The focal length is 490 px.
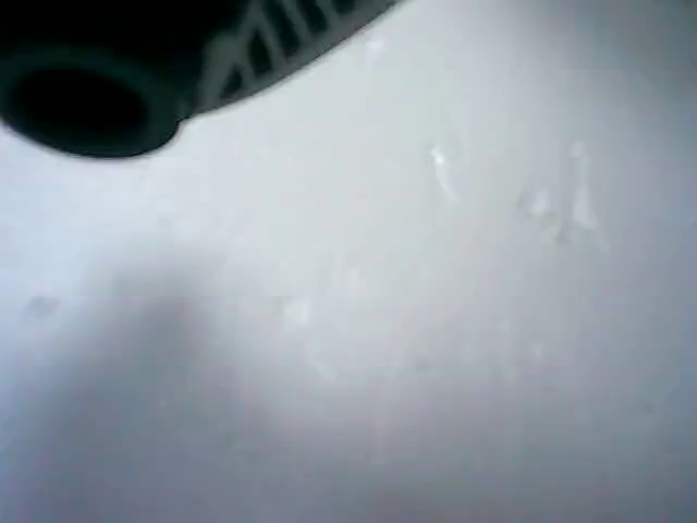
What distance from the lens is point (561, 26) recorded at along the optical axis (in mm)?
72

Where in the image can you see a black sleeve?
[87, 102]

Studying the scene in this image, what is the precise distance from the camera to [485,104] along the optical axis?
7.0 centimetres

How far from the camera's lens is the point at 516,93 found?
71 millimetres

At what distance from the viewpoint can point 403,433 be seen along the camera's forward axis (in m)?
0.059

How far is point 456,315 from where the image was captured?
0.062m

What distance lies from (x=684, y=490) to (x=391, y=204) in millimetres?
51

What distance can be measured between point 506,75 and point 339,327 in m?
0.043

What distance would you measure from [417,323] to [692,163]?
0.047 meters

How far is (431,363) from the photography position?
60 mm

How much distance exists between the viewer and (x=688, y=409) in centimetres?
6.4

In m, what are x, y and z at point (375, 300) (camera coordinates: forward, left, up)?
(0.061, -0.004, -0.006)

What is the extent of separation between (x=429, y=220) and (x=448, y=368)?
0.73 inches

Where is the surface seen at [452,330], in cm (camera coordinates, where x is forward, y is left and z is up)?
(6.1, -1.4, -1.0)

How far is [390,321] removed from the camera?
61 millimetres
